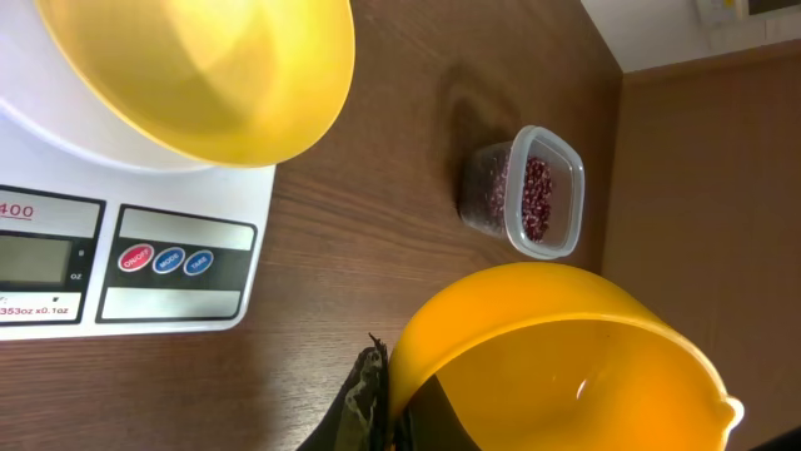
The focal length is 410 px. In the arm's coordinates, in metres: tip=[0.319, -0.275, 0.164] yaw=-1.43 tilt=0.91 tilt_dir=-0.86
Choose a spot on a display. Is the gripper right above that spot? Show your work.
Display: pixel (34, 257)
Going straight down, the gripper lands at: (167, 287)
Gap right in the image ≈ -0.050 m
Gap up in the image ≈ 0.018 m
Image right, in the arm's axes = (cos(yaw), sin(yaw)) = (cos(-1.43), sin(-1.43)) = (0.140, -0.990)
Image up, in the arm's axes = (-sin(yaw), cos(yaw)) = (0.990, 0.140)
Move = gap right × image right + gap up × image up = -0.050 × (0.140, -0.990) + 0.018 × (0.990, 0.140) = (0.011, 0.052) m
New position = tip + move = (0.319, -0.275) + (0.011, 0.052) = (0.330, -0.223) m
Distance to move = √(0.011² + 0.052²) = 0.053 m
Lined up (within 0.02 m)? 0.053 ≥ 0.02, so no
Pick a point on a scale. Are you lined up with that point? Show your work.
Scale: pixel (132, 236)
Going straight down, the gripper lands at: (167, 287)
Gap right in the image ≈ -0.016 m
Gap up in the image ≈ 0.027 m
Image right, in the arm's axes = (cos(yaw), sin(yaw)) = (cos(-1.43), sin(-1.43)) = (0.140, -0.990)
Image up, in the arm's axes = (-sin(yaw), cos(yaw)) = (0.990, 0.140)
Move = gap right × image right + gap up × image up = -0.016 × (0.140, -0.990) + 0.027 × (0.990, 0.140) = (0.024, 0.020) m
New position = tip + move = (0.319, -0.275) + (0.024, 0.020) = (0.343, -0.255) m
Distance to move = √(0.024² + 0.020²) = 0.031 m
Lined up (within 0.02 m)? 0.031 ≥ 0.02, so no
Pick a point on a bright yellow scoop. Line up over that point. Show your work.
Bright yellow scoop: pixel (220, 74)
Going straight down, the gripper lands at: (167, 287)
Gap right in the image ≈ 0.015 m
Gap up in the image ≈ 0.103 m
Image right, in the arm's axes = (cos(yaw), sin(yaw)) = (cos(-1.43), sin(-1.43)) = (0.140, -0.990)
Image up, in the arm's axes = (-sin(yaw), cos(yaw)) = (0.990, 0.140)
Move = gap right × image right + gap up × image up = 0.015 × (0.140, -0.990) + 0.103 × (0.990, 0.140) = (0.104, 0.000) m
New position = tip + move = (0.319, -0.275) + (0.104, 0.000) = (0.423, -0.275) m
Distance to move = √(0.104² + 0.000²) = 0.104 m
Lined up to begin with (within 0.02 m)? 0.104 ≥ 0.02, so no
